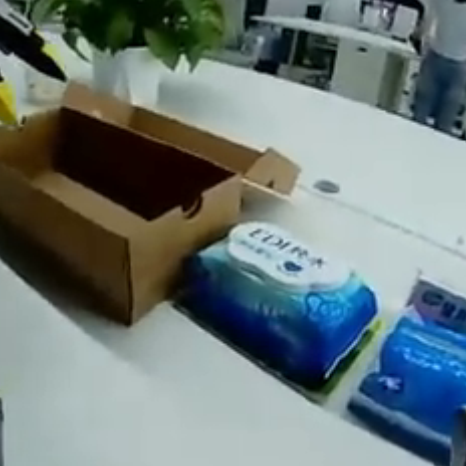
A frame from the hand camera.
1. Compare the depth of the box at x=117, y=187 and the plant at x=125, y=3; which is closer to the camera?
The box at x=117, y=187 and the plant at x=125, y=3 differ in depth, and the closer of them is the box.
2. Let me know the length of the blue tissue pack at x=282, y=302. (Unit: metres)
In real life, the blue tissue pack at x=282, y=302 is about 0.150 m long.
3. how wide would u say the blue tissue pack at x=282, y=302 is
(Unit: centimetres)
The real width of the blue tissue pack at x=282, y=302 is roughly 10.1 cm.
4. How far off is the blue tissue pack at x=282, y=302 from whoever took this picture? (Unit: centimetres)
From the lens, the blue tissue pack at x=282, y=302 is about 30.8 cm away.
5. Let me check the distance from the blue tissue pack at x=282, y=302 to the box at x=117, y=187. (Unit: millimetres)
A string stretched from the blue tissue pack at x=282, y=302 to the box at x=117, y=187 would measure 282 mm.
